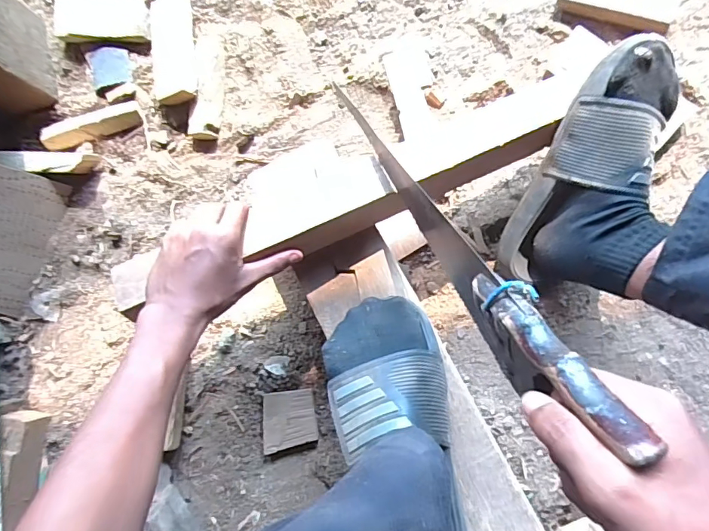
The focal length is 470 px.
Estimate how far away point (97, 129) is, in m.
0.599
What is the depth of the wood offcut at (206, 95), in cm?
60.3
